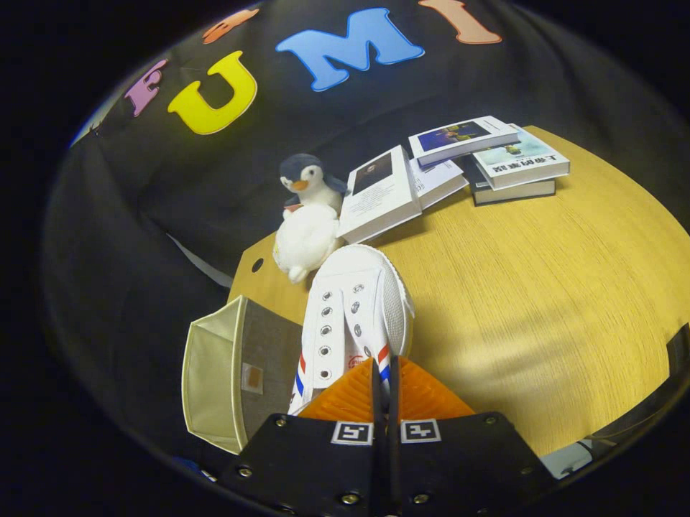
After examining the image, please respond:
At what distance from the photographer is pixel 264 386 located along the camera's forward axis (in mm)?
238

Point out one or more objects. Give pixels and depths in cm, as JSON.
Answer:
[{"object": "white canvas shoe", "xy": [353, 308], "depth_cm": 15.9}, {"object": "storage box", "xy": [235, 373], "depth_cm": 21.5}, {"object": "plush penguin", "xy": [310, 180], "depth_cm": 50.3}, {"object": "wooden table", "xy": [552, 301], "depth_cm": 21.5}]

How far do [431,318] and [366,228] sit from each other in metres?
0.217

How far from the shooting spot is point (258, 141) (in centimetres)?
63.2

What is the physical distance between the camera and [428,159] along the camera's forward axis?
0.432 meters

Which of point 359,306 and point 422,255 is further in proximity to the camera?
point 422,255

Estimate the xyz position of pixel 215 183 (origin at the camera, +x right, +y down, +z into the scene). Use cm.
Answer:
(-48.4, -31.2, 73.2)

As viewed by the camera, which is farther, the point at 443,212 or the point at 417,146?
the point at 417,146

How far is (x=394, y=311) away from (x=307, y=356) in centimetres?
6.9

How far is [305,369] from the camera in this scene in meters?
0.141

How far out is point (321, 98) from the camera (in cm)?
52.7

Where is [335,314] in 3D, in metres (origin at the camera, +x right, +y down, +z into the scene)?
(-0.008, 0.045, 0.161)

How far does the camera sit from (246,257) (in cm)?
82.4

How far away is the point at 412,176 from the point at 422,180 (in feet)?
0.089

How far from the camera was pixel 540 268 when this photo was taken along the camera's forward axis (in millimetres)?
249

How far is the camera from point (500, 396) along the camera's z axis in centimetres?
19.1

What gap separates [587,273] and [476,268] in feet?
0.588

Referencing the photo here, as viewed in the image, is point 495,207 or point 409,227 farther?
point 409,227
